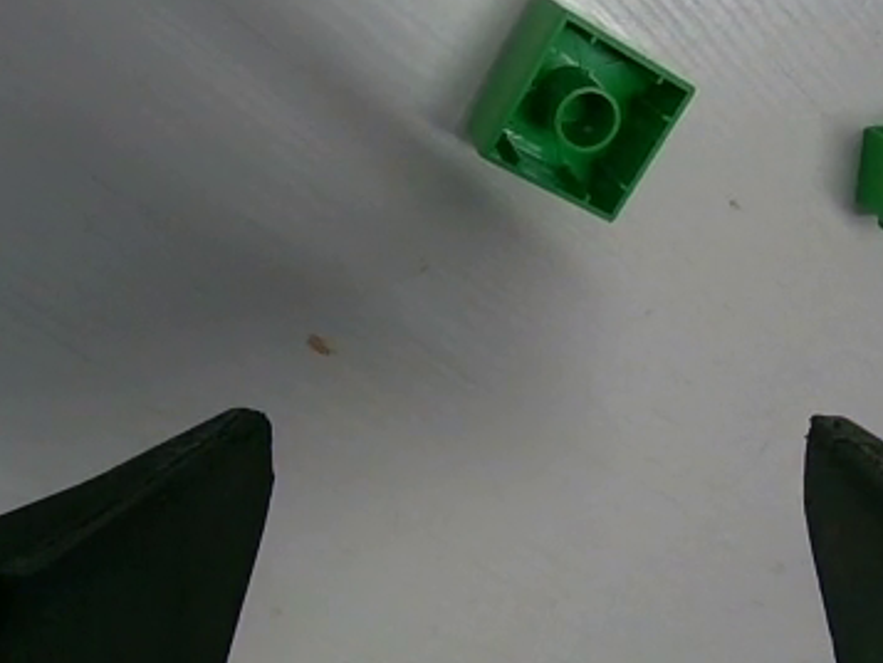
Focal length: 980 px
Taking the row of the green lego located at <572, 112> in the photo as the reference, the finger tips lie below it.
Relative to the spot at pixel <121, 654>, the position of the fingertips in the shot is higher.
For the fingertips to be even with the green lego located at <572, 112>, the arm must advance 0.076m.
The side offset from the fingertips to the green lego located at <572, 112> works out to 0.006m to the right.
